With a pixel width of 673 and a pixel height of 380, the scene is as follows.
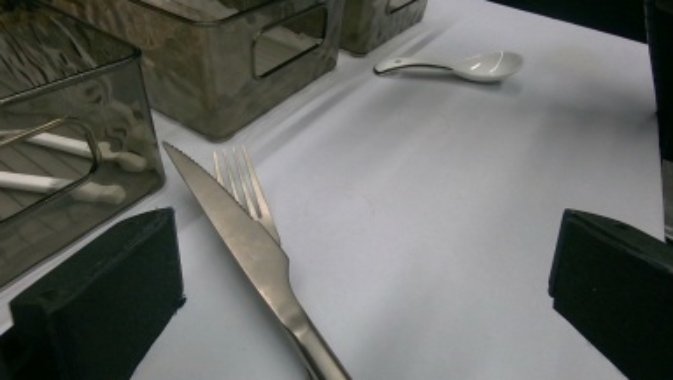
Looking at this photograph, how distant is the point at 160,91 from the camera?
0.800 feet

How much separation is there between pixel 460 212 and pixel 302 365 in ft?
0.422

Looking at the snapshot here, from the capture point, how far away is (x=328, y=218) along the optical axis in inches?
8.36

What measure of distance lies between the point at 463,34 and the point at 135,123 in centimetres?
36.9

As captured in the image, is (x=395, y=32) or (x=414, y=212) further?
(x=395, y=32)

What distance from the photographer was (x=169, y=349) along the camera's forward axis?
0.152 metres

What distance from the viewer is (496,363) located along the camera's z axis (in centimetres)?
16.5

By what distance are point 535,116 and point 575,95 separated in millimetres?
71

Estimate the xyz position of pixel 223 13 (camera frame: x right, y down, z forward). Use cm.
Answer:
(-11.5, -17.9, 38.6)

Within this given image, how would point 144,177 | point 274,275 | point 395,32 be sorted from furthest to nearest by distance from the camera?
point 395,32 → point 144,177 → point 274,275

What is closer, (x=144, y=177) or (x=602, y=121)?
(x=144, y=177)

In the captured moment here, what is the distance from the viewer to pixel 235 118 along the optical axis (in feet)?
0.808

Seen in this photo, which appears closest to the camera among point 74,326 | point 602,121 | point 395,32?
point 74,326

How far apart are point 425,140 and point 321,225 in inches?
4.42

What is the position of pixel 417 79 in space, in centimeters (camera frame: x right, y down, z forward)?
(7.2, -9.8, 33.9)

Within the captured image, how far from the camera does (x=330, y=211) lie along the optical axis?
21.7 cm

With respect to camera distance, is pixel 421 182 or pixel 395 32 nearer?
pixel 421 182

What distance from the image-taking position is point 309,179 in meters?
0.232

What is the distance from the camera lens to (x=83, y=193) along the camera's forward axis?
0.562 feet

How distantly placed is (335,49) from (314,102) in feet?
0.194

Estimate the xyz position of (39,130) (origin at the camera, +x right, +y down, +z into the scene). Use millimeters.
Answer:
(-114, -23, 144)

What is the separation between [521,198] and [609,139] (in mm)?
128

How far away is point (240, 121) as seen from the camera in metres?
0.252
